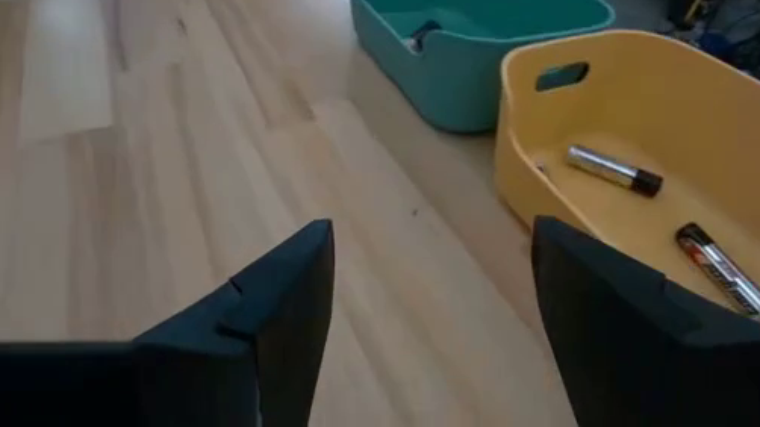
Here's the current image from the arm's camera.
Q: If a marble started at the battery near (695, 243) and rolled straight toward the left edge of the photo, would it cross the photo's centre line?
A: Yes
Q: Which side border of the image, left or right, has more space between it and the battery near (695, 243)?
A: Left
